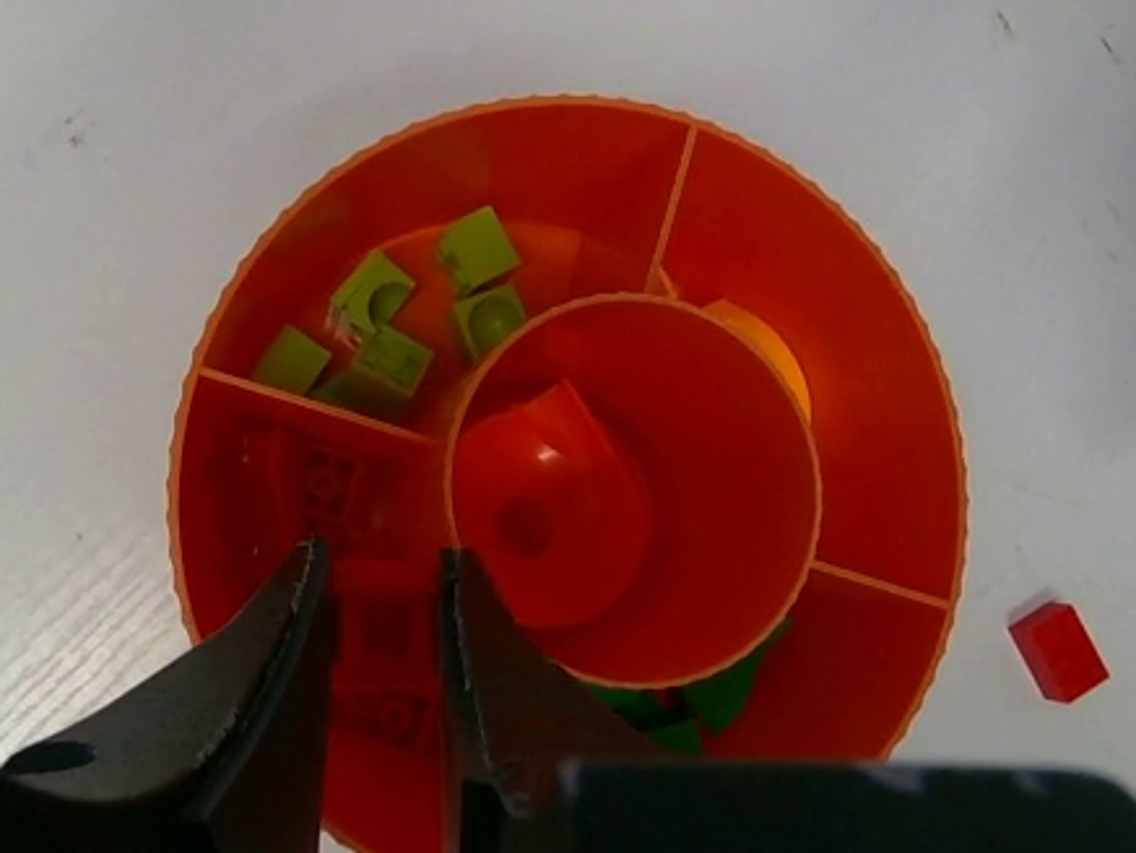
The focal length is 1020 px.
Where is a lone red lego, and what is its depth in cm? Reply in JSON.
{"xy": [1056, 651], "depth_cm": 28.8}
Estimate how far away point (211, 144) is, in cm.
27.4
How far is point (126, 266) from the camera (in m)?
0.268
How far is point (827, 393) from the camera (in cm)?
23.0
